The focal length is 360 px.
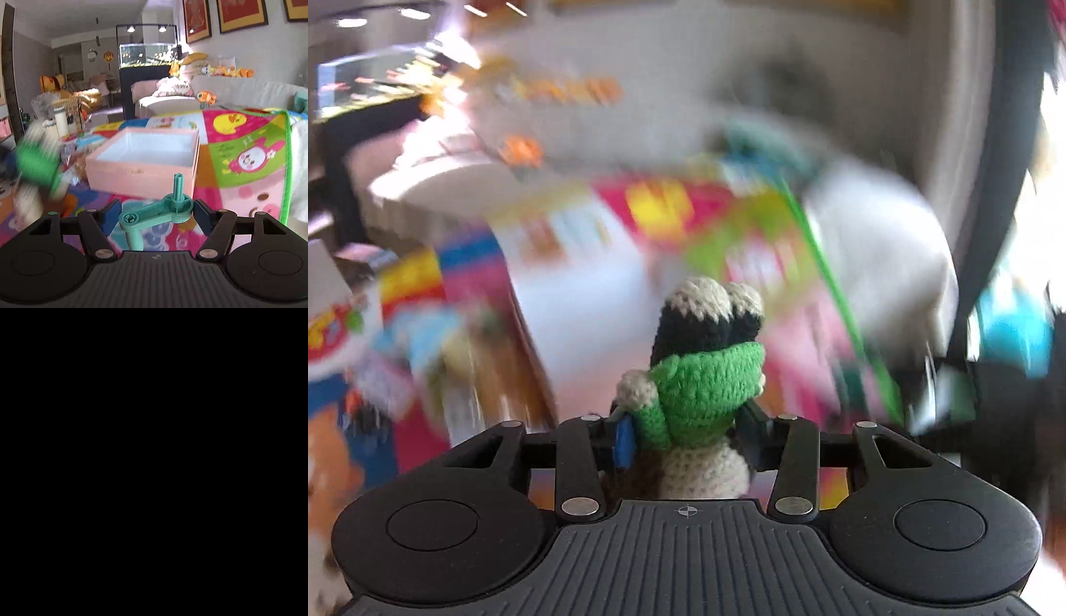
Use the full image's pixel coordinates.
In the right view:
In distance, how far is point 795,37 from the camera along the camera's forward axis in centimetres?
99.7

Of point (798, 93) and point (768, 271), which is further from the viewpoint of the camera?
point (798, 93)

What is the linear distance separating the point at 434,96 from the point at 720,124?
1.867m

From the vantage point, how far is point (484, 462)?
0.074m

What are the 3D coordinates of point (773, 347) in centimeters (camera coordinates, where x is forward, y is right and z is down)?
(39.4, 9.6, 4.4)

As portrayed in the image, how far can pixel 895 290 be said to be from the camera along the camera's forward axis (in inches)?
18.79

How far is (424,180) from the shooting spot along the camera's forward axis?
1.184 m

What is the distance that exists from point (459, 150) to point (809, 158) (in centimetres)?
166.6

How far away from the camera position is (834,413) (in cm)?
31.5

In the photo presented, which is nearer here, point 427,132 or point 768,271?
point 768,271

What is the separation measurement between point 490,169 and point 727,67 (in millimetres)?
1043

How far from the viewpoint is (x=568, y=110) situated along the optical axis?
129.3cm

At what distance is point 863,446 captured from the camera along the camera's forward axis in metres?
0.077

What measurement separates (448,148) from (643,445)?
2008 mm

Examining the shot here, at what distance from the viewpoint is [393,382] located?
0.248 m

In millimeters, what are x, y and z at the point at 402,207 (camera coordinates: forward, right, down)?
(1083, -1148, -413)
